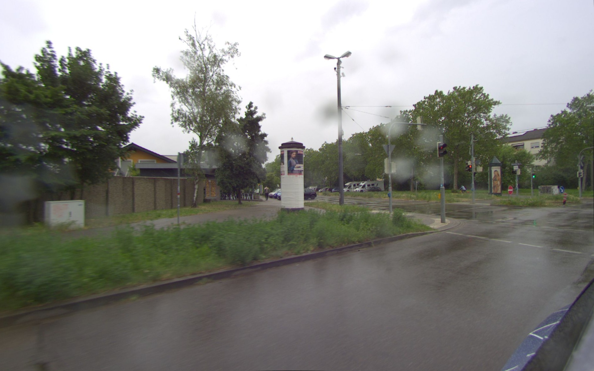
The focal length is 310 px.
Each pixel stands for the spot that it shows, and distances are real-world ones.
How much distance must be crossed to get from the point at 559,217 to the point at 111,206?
893 inches

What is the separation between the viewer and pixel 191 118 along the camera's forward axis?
23221 mm

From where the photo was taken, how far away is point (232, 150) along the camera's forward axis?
28.7m

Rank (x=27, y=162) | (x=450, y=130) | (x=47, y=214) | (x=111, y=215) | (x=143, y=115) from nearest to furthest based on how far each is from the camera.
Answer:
(x=47, y=214), (x=27, y=162), (x=143, y=115), (x=111, y=215), (x=450, y=130)

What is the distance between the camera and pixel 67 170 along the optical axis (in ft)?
43.7

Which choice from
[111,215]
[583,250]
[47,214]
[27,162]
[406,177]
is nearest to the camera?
[583,250]

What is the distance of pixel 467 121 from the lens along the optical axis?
43.9m

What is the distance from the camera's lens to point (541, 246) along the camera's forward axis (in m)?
7.13

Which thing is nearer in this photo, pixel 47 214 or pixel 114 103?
pixel 47 214

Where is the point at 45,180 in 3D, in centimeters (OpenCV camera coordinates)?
(-970, -7, 1205)

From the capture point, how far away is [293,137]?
63.4 ft

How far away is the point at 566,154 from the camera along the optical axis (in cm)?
4193

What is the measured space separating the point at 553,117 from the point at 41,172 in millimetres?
56052

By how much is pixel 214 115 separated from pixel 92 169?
804 cm

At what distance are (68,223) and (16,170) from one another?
9.78 ft

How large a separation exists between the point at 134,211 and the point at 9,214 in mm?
6834

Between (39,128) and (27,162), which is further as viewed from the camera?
(39,128)

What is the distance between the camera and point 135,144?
131ft

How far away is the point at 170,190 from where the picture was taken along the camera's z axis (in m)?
24.1

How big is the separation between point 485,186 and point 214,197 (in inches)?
2366

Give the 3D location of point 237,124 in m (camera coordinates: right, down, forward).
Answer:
(-4.31, -4.24, 23.61)

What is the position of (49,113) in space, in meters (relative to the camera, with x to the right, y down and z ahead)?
(-9.44, -2.57, 11.92)

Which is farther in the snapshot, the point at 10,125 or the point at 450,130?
the point at 450,130
